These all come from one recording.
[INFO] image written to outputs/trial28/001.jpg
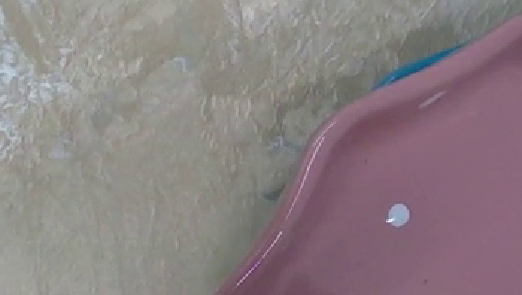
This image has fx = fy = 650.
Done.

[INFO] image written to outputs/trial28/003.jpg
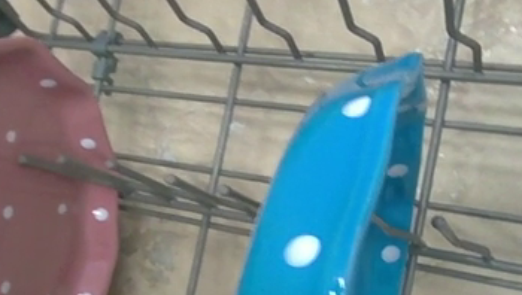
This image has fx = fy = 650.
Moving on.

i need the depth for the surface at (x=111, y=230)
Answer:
35.4 cm
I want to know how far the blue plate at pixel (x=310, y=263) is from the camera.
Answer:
12.8 cm
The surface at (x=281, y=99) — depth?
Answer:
36.8 cm
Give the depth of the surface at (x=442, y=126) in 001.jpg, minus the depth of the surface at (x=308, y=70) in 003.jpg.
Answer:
-20.1 cm
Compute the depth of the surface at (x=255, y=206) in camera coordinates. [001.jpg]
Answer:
19.2 cm
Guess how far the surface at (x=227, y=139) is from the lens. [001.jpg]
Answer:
18.7 cm
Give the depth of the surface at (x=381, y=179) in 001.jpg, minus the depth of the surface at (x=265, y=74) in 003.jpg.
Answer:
-21.0 cm
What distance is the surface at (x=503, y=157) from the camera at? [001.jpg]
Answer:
17.0 cm
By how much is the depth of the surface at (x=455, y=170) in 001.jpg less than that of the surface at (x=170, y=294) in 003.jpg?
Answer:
20.6 cm
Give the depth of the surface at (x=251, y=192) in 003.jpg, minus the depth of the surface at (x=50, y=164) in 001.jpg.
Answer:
18.0 cm
